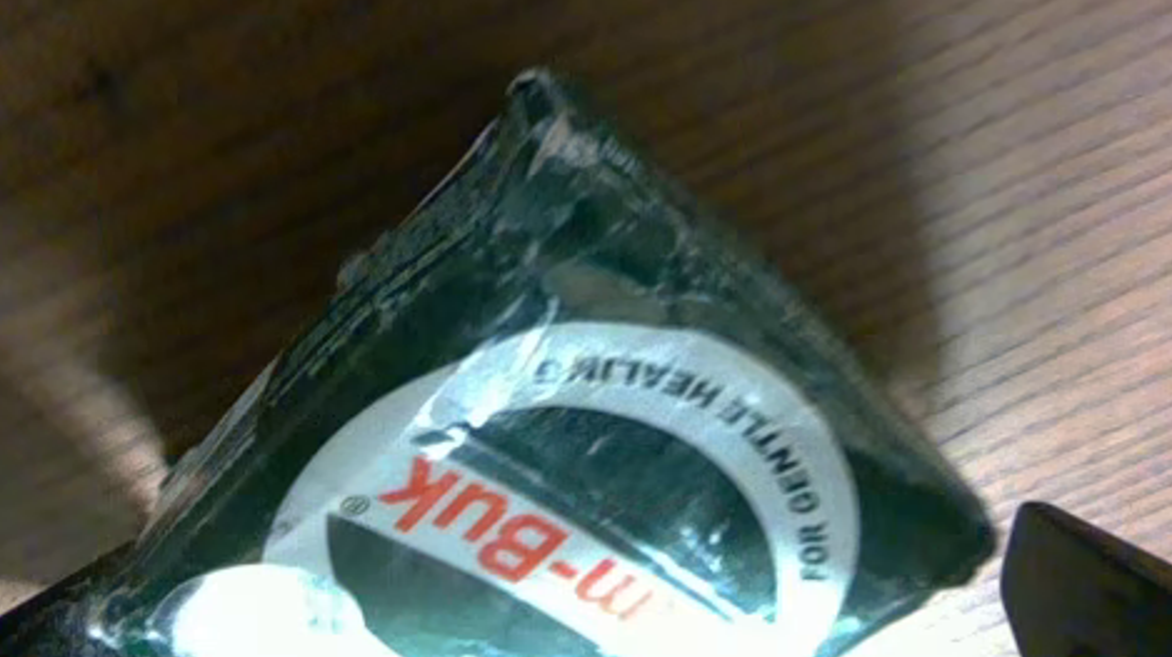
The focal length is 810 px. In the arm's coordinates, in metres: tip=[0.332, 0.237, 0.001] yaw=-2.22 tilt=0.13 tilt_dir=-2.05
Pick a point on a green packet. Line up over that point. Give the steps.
Green packet: at (563, 503)
Where the gripper would land: (568, 599)
Gap right in the picture ≈ -0.003 m
Gap up in the picture ≈ 0.023 m
Picture right, in the arm's axes = (cos(yaw), sin(yaw)) = (cos(-2.22), sin(-2.22)) = (-0.605, -0.797)
Picture up, in the arm's axes = (-sin(yaw), cos(yaw)) = (0.797, -0.605)
Move = gap right · picture right + gap up · picture up = -0.003 · (-0.605, -0.797) + 0.023 · (0.797, -0.605) = (0.020, -0.012) m
New position = tip + move = (0.332, 0.237) + (0.020, -0.012) = (0.352, 0.225) m
Distance to move = √(0.020² + (-0.012)²) = 0.023 m
Lined up already (within 0.02 m)? 0.023 ≥ 0.02, so no
